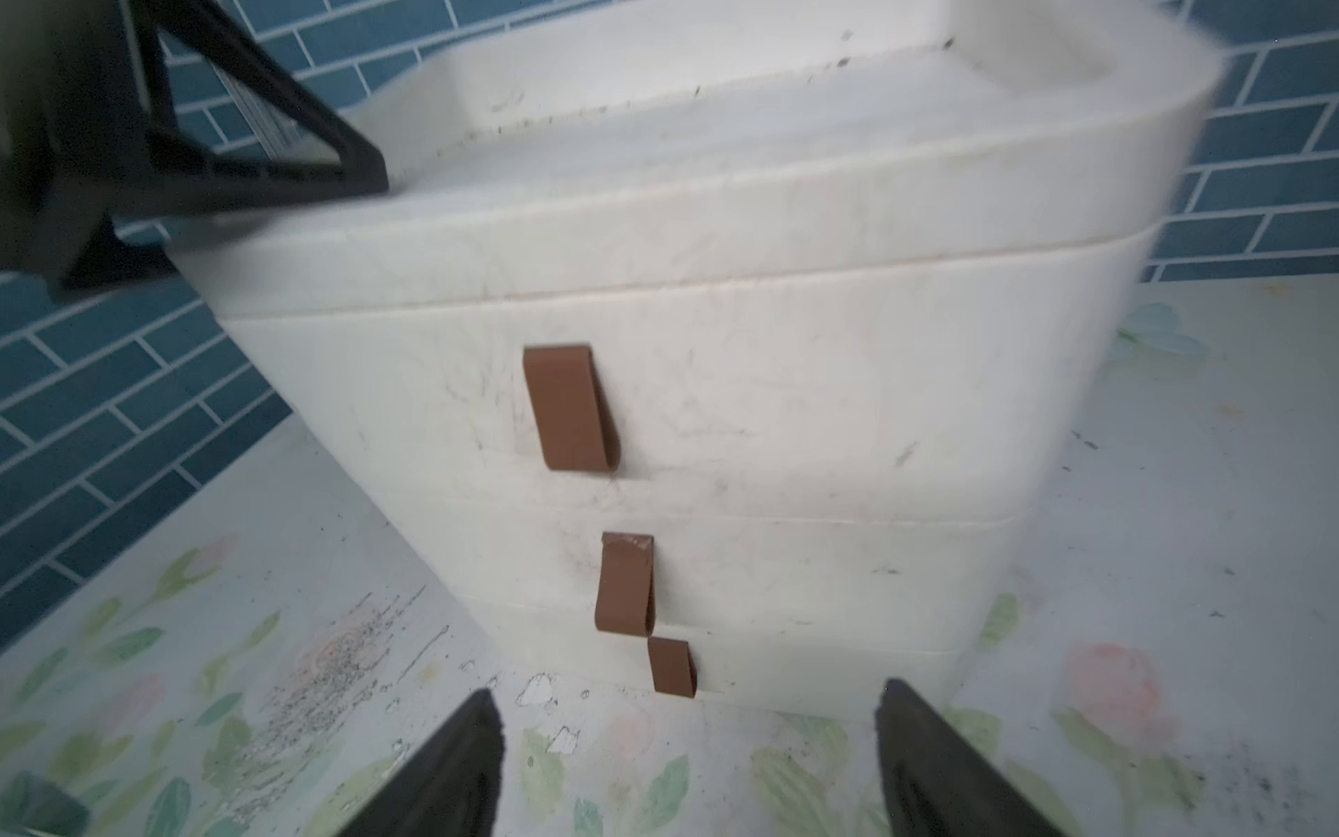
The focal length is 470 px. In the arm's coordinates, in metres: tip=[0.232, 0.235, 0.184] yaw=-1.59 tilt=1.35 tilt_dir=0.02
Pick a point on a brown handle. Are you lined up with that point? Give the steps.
Brown handle: pixel (579, 440)
Where the gripper would land if lowered straight down: below the image
Error right in the image ≈ -0.027 m
Error up in the image ≈ 0.065 m
Image right, in the arm's axes = (cos(yaw), sin(yaw)) = (cos(-1.59), sin(-1.59)) = (-0.019, -1.000)
Image up, in the arm's axes = (-sin(yaw), cos(yaw)) = (1.000, -0.019)
Move = error right * image right + error up * image up = -0.027 * (-0.019, -1.000) + 0.065 * (1.000, -0.019) = (0.066, 0.026) m
Target = tip + move = (0.232, 0.235) + (0.066, 0.026) = (0.298, 0.261) m
Length of the move = sqrt(0.066^2 + 0.026^2) = 0.071 m
Lined up (within 0.02 m)? 0.071 >= 0.02, so no
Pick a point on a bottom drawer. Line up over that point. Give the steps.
Bottom drawer: pixel (778, 672)
Where the gripper would land if lowered straight down: below the image
Error right in the image ≈ 0.024 m
Error up in the image ≈ 0.066 m
Image right, in the arm's axes = (cos(yaw), sin(yaw)) = (cos(-1.59), sin(-1.59)) = (-0.019, -1.000)
Image up, in the arm's axes = (-sin(yaw), cos(yaw)) = (1.000, -0.019)
Move = error right * image right + error up * image up = 0.024 * (-0.019, -1.000) + 0.066 * (1.000, -0.019) = (0.066, -0.025) m
Target = tip + move = (0.232, 0.235) + (0.066, -0.025) = (0.298, 0.210) m
Length of the move = sqrt(0.066^2 + (-0.025)^2) = 0.071 m
Lined up before the move (within 0.02 m)? 0.071 >= 0.02, so no
